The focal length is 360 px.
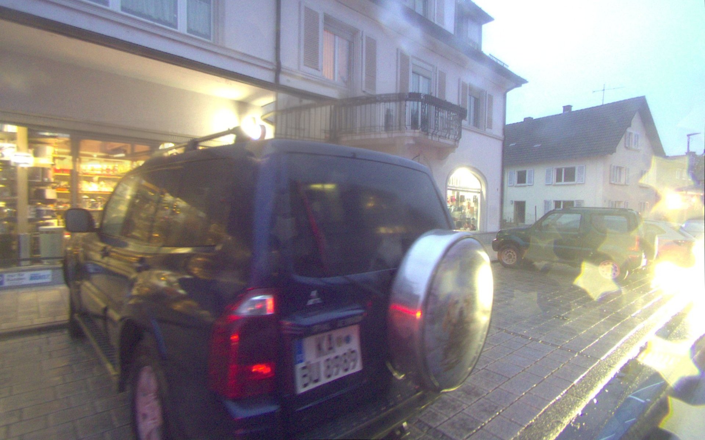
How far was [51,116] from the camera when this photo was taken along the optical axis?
19.1ft

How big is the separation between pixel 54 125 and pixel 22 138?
0.64 meters

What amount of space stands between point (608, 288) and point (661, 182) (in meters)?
32.2

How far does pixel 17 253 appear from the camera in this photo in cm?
598

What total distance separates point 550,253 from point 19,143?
11.2m

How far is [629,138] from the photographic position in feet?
87.9

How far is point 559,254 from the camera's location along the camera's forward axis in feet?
29.7

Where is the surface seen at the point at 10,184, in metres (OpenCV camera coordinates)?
(-5.69, -0.51, 6.14)

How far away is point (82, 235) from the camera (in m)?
3.31

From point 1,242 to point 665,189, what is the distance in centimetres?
4131

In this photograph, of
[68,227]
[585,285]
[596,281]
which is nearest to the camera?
[68,227]

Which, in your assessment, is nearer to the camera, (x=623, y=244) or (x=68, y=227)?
(x=68, y=227)

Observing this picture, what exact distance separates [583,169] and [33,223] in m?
30.5

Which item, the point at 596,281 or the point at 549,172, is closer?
the point at 596,281

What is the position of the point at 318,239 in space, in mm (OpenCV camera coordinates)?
(-193, 147, 2387)

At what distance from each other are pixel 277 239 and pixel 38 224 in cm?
651

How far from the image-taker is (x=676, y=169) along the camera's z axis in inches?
1262

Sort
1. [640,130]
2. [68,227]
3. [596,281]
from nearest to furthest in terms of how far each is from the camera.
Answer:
1. [68,227]
2. [596,281]
3. [640,130]

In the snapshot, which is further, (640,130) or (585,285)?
(640,130)

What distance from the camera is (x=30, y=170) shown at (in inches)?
238

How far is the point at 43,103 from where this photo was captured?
226 inches

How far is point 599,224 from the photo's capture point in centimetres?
948

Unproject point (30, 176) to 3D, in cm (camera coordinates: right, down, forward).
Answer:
(-528, -63, 607)
